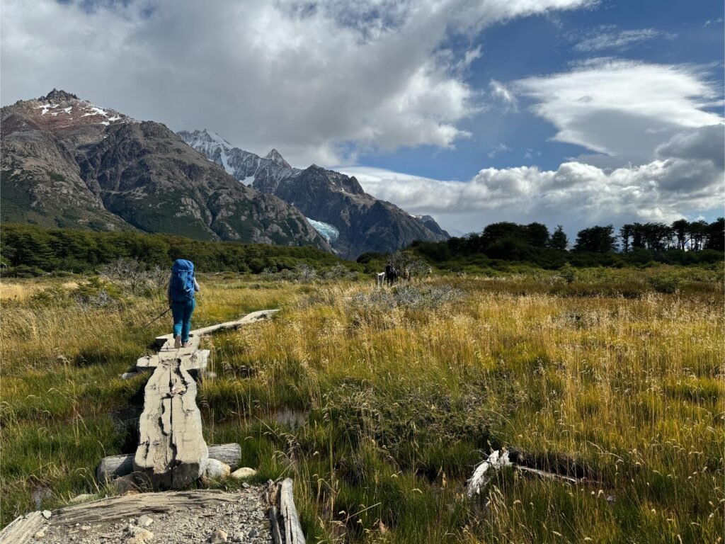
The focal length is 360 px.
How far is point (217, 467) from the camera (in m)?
3.496
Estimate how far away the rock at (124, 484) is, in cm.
333.2
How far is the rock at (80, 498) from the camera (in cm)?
310.0
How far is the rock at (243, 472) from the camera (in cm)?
346.9
